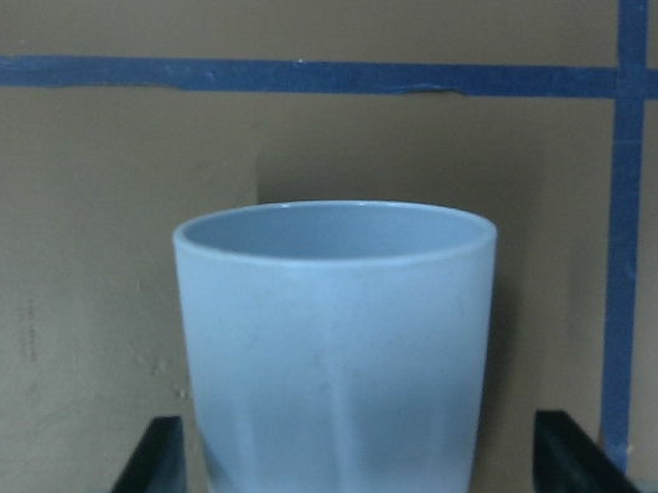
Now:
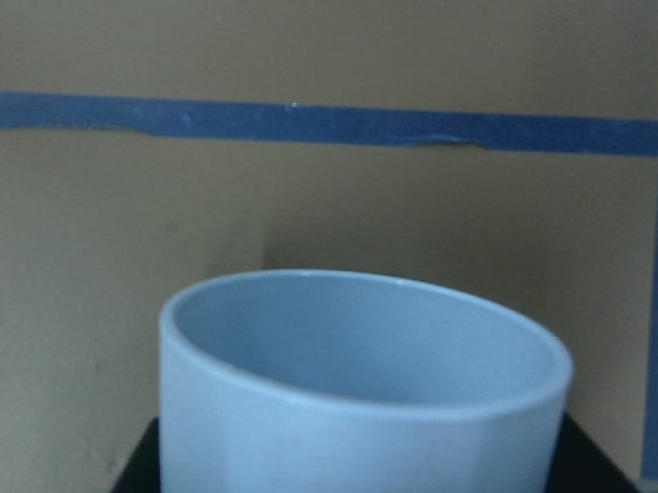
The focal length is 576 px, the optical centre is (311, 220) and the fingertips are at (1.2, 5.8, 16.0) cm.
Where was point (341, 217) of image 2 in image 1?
[343, 156]
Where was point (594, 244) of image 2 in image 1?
[558, 175]
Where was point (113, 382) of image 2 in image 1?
[154, 298]
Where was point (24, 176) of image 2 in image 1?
[75, 126]
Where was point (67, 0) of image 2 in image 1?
out of view
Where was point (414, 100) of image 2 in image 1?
[402, 55]
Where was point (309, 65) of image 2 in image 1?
[312, 27]
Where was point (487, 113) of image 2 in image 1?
[465, 64]
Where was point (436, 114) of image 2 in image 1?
[422, 66]
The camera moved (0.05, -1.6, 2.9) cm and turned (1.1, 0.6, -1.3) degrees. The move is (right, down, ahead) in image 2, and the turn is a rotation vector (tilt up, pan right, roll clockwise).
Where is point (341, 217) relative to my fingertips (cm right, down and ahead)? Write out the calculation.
Match in image 1: (343, 156)
Lens distortion: small
Without the rotation = (343, 156) rotated by (-1.1, -0.6, 1.3) degrees = (338, 168)
Shift in y = 168 - 217 = -49 px
Pixels from centre = 168 - 220 = -52 px
Depth = (focal length * move down - pixels from centre * move ahead) / shift = (576 * (-1.6) - (-52) * 2.9) / (-49) = (-921.6 - (-150.8)) / (-49) = -770.8 / (-49) = 15.7 cm
Right of the camera = (x - centre x) * depth / focal length = (341 - 311) * 15.7 / 576 = 0.8 cm
Down from the camera = (y - centre y) * depth / focal length = (217 - 220) * 15.7 / 576 = -0.1 cm
Offset = (right, down, depth) - fingertips = (0.8, -0.1, 15.7) - (1.2, 5.8, 16.0) = (-0.4, -5.9, -0.3) cm
Between the fingers? no
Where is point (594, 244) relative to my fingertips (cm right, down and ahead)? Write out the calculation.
Match in image 1: (558, 175)
Lens distortion: small
Without the rotation = (558, 175) rotated by (-1.1, -0.6, 1.3) degrees = (551, 192)
Shift in y = 192 - 244 = -52 px
Pixels from centre = 192 - 220 = -28 px
Depth = (focal length * move down - pixels from centre * move ahead) / shift = (576 * (-1.6) - (-28) * 2.9) / (-52) = (-921.6 - (-81.2)) / (-52) = -840.4 / (-52) = 16.2 cm
Right of the camera = (x - centre x) * depth / focal length = (594 - 311) * 16.2 / 576 = 8.0 cm
Down from the camera = (y - centre y) * depth / focal length = (244 - 220) * 16.2 / 576 = 0.7 cm
Offset = (right, down, depth) - fingertips = (8.0, 0.7, 16.2) - (1.2, 5.8, 16.0) = (6.8, -5.1, 0.2) cm
Between the fingers? no
